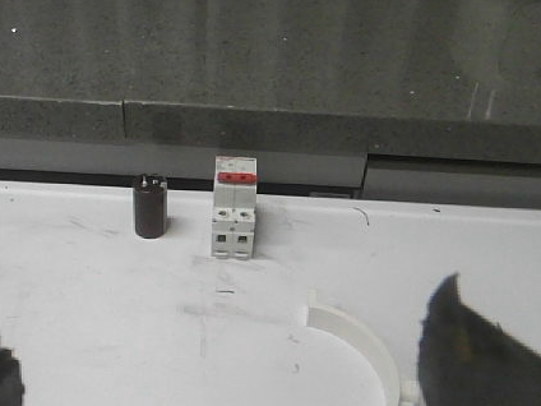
- What's the camera depth reading for the breaker?
- 0.512 metres or so.
- How far do the fingertips need to slide left or right to match up with the breaker?
- Approximately 0.020 metres right.
